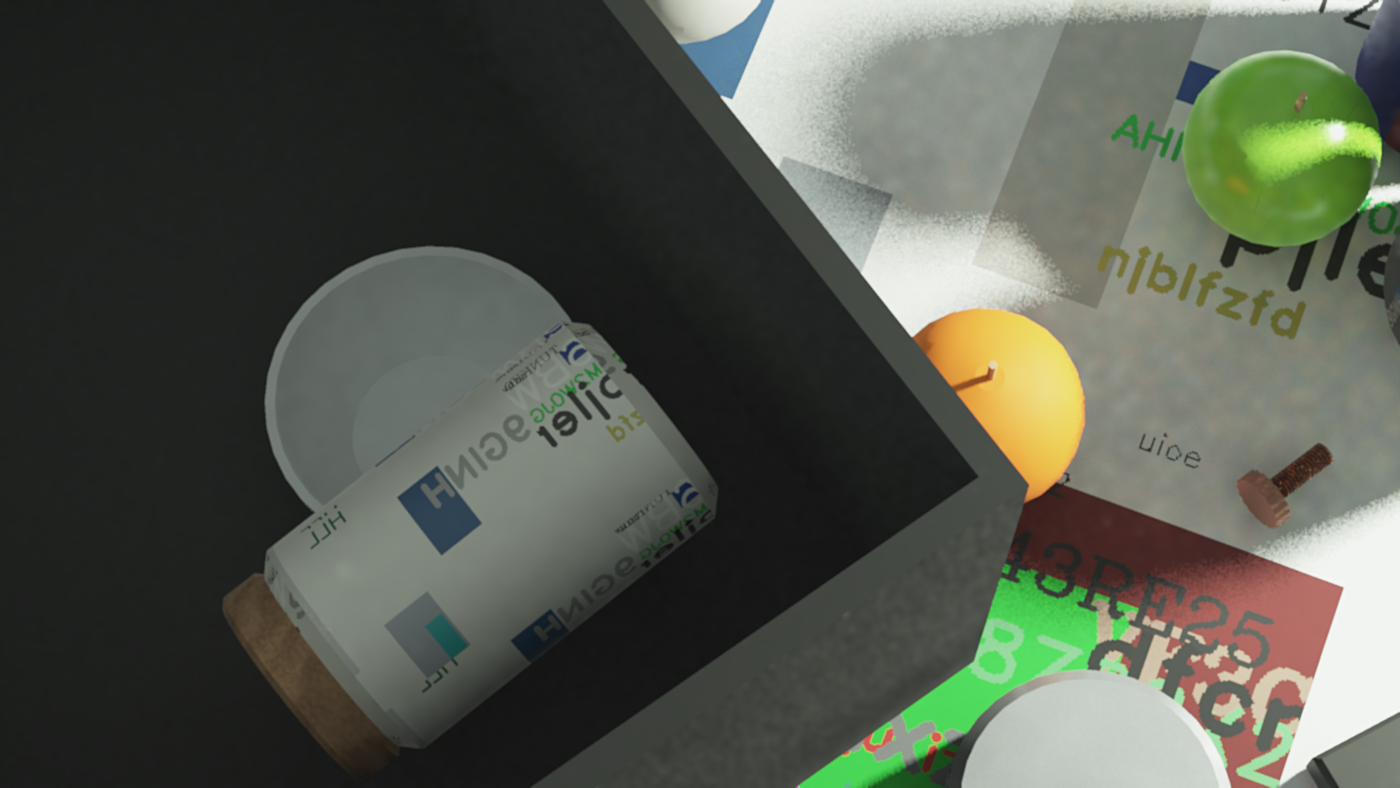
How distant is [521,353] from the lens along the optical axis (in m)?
0.898

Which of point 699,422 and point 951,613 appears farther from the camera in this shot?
point 699,422

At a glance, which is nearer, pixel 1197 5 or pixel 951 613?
pixel 951 613

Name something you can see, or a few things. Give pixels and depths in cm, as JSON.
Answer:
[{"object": "jar", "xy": [471, 550], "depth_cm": 86.7}]

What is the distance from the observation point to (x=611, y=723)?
96.0 centimetres

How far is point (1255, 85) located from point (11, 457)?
410mm

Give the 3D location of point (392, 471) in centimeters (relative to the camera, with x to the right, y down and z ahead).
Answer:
(-8.7, 2.2, 88.4)

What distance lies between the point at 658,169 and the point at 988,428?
0.417 ft

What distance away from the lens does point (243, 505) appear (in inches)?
38.74

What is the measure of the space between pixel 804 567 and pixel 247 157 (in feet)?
0.754

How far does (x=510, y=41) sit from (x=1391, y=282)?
0.954ft

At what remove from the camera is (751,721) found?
835mm

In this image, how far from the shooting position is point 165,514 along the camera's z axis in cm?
98.3

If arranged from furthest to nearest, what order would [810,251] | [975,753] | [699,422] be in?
[699,422] → [975,753] → [810,251]

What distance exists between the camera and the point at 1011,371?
94.2 cm

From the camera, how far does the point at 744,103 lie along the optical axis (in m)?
1.037

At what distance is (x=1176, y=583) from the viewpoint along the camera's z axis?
97.9 cm

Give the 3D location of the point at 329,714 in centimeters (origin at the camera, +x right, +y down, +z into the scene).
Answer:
(-10.3, 8.9, 86.8)
